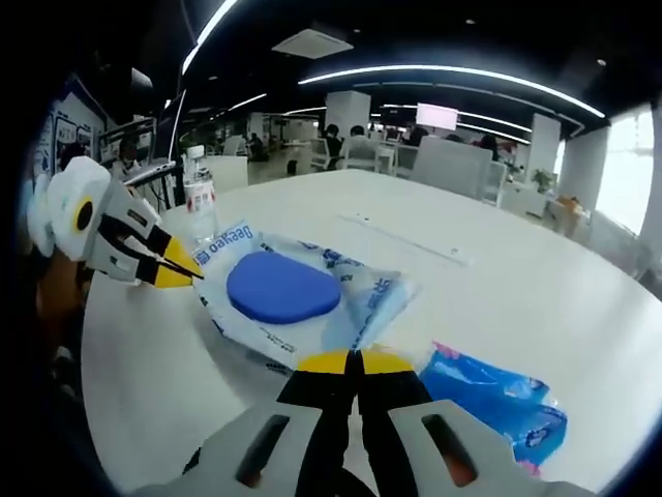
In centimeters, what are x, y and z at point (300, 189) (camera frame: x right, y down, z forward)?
(-16.8, -20.8, 68.8)

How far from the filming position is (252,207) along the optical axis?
1.713 feet

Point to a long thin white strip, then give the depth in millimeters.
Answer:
(409, 240), 407 millimeters

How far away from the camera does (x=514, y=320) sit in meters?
0.228

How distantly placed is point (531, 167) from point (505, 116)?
129.7 cm

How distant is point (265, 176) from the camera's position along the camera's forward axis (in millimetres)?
3966

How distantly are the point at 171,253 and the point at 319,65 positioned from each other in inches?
193.90

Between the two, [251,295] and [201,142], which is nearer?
[251,295]

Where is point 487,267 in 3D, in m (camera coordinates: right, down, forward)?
(0.245, 0.026, 0.341)

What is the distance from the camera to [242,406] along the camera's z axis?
0.429 ft

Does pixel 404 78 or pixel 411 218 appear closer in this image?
pixel 411 218

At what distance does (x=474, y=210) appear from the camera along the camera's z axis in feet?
2.139

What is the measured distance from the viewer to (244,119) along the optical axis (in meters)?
4.221

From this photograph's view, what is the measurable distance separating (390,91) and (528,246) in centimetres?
535.7

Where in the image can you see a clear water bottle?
[200, 198]

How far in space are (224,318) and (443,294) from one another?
25.7 centimetres

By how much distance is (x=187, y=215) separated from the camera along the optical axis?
47.1cm

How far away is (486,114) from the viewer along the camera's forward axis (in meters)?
3.504
